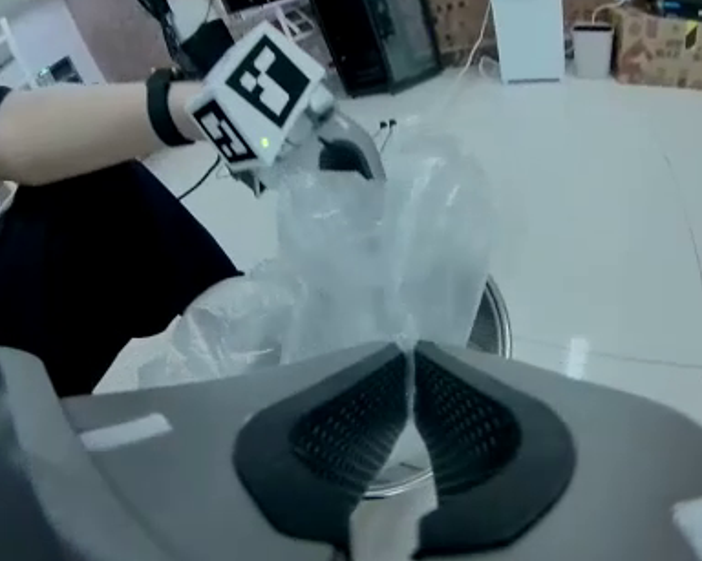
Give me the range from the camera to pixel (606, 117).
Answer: About 56.8 cm.
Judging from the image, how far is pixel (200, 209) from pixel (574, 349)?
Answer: About 166.9 cm.
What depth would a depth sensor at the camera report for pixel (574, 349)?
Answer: About 38.0 cm.
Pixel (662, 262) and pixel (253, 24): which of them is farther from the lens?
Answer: Pixel (253, 24).
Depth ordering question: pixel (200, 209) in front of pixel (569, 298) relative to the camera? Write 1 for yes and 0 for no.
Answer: 0
